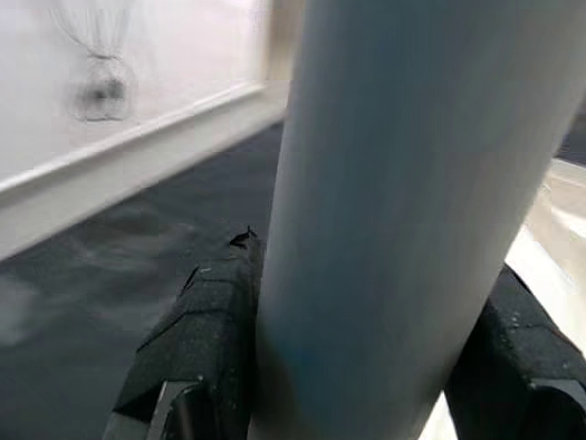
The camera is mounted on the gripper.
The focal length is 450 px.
Find the distance between the spot at (x=480, y=324) and the leg seen at (x=413, y=161). -> 1.2 inches
Find the distance between the spot at (x=497, y=422) and the spot at (x=488, y=49). -> 2.0 inches
Find the distance between the spot at (x=311, y=202) and the spot at (x=316, y=439). -> 1.5 inches
Find the distance between the spot at (x=221, y=276) and the spot at (x=541, y=398). -> 2.0 inches
depth of the leg seen at (x=413, y=161) -> 2.1 inches or so.
